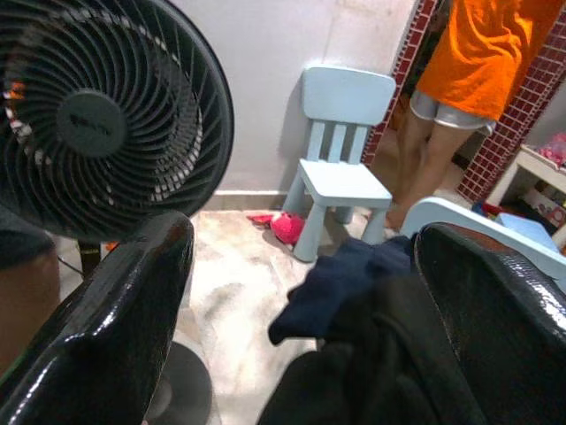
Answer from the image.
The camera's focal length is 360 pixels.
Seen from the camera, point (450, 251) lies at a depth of 3.4 in.
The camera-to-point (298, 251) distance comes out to 53.2 in.
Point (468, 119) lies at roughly 52.6 in from the camera.
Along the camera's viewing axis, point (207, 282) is 46.1 in out.
